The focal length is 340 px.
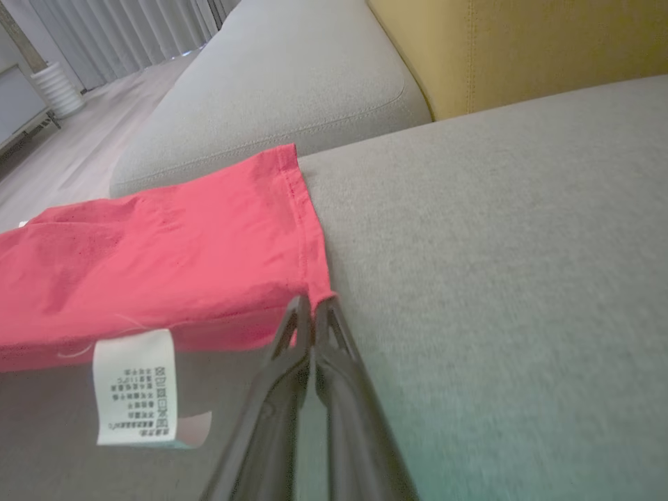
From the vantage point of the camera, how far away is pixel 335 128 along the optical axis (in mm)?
512

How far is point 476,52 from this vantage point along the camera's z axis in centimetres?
41.9

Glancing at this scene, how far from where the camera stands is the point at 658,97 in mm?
297

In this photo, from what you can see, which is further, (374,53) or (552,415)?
(374,53)

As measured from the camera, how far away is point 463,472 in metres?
0.129

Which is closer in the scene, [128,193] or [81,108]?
[128,193]

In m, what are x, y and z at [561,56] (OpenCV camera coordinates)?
(0.252, -0.215, 0.405)

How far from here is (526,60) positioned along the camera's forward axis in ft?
1.348

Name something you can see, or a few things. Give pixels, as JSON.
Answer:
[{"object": "white care label", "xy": [136, 386]}]

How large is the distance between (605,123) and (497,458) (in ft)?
0.887

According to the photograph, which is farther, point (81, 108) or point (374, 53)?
point (81, 108)

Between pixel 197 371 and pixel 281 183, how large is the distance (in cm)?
16.8

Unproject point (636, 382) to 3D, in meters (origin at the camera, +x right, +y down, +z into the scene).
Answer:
(0.123, 0.053, 0.139)

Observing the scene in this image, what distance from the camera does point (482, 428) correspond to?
0.138m

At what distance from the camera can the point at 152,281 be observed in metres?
0.225

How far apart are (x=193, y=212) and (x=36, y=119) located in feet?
10.053

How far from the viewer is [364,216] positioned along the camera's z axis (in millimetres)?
249

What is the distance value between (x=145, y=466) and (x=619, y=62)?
22.99 inches
